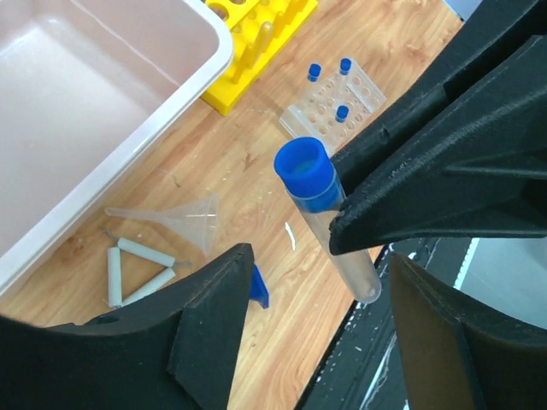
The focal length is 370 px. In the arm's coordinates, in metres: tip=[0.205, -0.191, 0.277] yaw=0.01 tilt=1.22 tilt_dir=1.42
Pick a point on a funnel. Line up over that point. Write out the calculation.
Funnel: pixel (189, 219)
Spot straight below the gripper: (318, 254)
Offset right in the picture ~ -0.037 m
Offset up in the picture ~ 0.077 m
Picture right, in the arm's axes = (cos(yaw), sin(yaw)) = (cos(0.01), sin(0.01)) = (1.000, 0.010)
Picture up, in the arm's axes = (-sin(yaw), cos(yaw)) = (-0.010, 1.000)
Move = offset right * picture right + offset up * picture up = -0.037 * (1.000, 0.010) + 0.077 * (-0.010, 1.000) = (-0.038, 0.077) m
Goal = tip + move = (0.205, -0.191) + (-0.038, 0.077) = (0.167, -0.114) m
Distance to move = sqrt((-0.038)**2 + 0.077**2) = 0.086 m
Lined up to begin with (within 0.02 m)? 0.086 >= 0.02, so no
